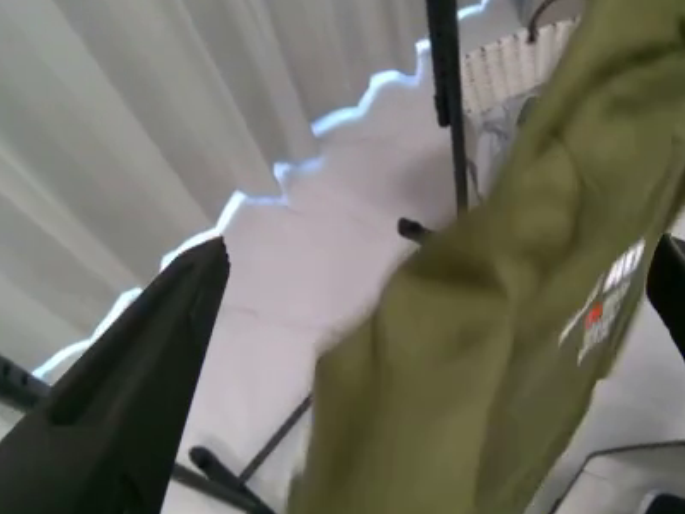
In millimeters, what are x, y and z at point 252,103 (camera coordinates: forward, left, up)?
(1418, 220, 382)

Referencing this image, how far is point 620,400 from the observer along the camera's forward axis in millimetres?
1054

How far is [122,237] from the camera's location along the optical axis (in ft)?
4.460

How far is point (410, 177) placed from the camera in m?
1.519

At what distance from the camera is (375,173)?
1558 millimetres

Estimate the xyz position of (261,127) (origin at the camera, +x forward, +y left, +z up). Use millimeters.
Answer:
(1474, 206, 335)

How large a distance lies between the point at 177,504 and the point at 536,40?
46.07 inches

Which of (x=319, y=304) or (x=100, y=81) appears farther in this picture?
(x=319, y=304)

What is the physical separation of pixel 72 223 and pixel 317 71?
73.2 cm

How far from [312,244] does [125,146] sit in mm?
490

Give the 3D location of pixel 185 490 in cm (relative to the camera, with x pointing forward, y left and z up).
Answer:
(115.6, 31.8, -48.1)

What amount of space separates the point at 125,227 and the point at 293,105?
0.518m

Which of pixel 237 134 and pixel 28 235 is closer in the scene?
pixel 28 235

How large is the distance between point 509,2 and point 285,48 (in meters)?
0.927

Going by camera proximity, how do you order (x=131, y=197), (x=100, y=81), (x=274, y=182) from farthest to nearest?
(x=274, y=182), (x=131, y=197), (x=100, y=81)

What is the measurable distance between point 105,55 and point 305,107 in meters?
0.570

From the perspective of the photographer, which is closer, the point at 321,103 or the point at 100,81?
the point at 100,81

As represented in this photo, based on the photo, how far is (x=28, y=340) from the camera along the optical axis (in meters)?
1.338

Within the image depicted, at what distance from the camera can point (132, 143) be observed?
49.90 inches

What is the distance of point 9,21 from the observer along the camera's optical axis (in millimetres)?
993

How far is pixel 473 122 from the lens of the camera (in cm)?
96.1

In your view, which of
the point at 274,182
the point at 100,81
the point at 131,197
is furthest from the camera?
the point at 274,182

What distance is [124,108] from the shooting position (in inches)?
47.48
